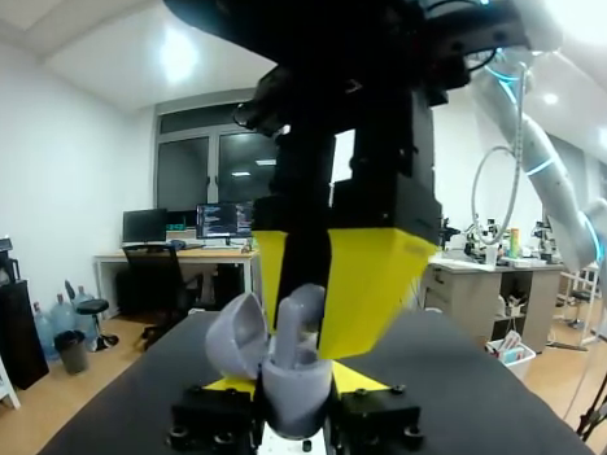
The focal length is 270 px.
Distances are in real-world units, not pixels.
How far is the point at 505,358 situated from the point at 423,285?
80.0 cm

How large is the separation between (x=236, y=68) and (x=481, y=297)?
2.71m

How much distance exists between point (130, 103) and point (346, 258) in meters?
3.45

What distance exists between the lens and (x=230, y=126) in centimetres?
294.2

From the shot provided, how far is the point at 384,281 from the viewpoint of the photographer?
69mm

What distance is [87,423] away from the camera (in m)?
0.20

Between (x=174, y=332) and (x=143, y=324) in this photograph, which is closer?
(x=174, y=332)

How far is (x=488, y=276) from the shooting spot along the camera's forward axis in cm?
126.0

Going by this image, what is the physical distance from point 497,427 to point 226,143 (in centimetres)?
323.4

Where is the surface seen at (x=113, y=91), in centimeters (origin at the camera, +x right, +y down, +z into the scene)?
(-193.6, -150.8, 208.2)

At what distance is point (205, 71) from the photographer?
2.24 m

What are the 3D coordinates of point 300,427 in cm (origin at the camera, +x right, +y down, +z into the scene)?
(-0.1, 6.9, 7.6)

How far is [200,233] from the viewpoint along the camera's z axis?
8.066 feet

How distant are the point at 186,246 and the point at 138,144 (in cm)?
153.8

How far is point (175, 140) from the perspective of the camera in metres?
2.98

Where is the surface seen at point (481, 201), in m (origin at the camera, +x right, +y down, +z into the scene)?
(1.893, -0.333, 2.460)

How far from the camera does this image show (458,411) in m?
0.26

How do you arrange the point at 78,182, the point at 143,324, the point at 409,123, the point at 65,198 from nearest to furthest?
1. the point at 409,123
2. the point at 65,198
3. the point at 78,182
4. the point at 143,324

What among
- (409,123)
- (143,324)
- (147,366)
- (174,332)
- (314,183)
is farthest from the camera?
(143,324)

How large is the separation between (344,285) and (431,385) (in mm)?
388

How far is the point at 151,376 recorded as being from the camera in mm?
348

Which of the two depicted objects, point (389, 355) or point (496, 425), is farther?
point (389, 355)

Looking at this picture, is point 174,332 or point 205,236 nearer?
point 174,332
